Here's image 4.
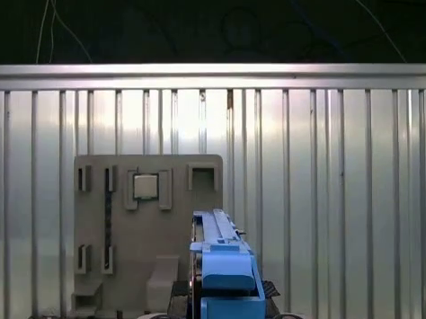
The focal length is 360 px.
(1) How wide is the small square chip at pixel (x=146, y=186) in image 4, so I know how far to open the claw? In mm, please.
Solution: 33 millimeters
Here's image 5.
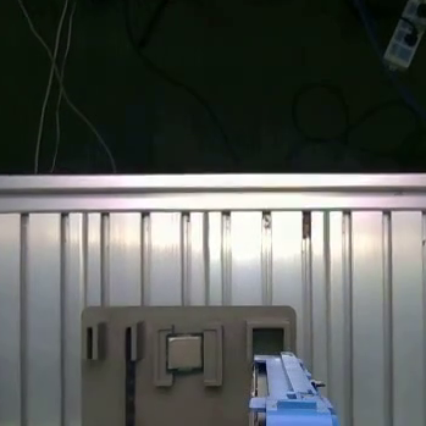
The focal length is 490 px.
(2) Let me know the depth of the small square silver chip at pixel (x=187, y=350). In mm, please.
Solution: 460 millimeters
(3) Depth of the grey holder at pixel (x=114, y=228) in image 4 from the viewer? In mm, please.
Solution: 497 millimeters
